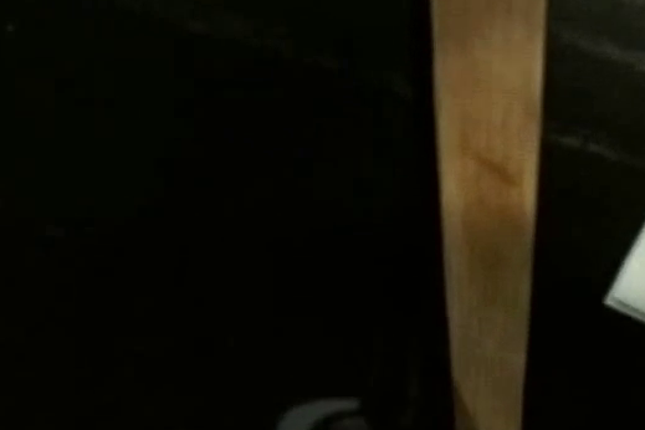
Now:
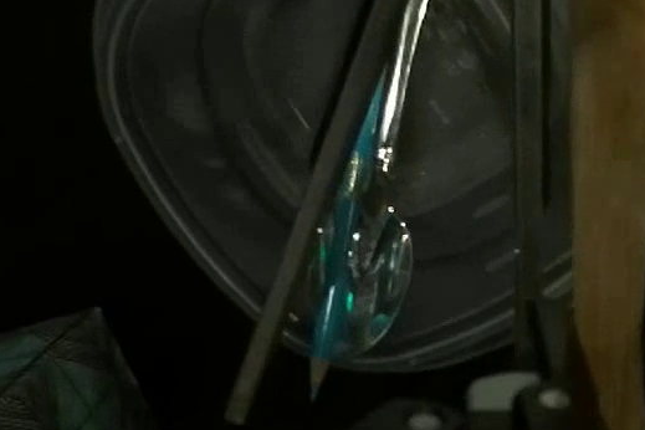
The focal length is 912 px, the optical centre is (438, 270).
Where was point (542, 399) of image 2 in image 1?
on the gripper
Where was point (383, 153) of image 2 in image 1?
out of view
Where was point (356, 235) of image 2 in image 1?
out of view
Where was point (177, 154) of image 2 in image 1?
out of view
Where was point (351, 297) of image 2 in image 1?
out of view
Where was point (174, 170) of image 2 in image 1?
out of view
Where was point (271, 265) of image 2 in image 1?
out of view
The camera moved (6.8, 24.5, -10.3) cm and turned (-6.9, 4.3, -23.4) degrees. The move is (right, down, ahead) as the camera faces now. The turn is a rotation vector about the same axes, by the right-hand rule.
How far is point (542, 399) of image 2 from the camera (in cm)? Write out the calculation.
Same point in image 1: it moves with the camera, so can't triangulate
Estimated depth: about 12.8 cm
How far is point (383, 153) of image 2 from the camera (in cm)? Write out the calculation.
Same point in image 1: out of view, so can't triangulate
Estimated depth: about 31.1 cm
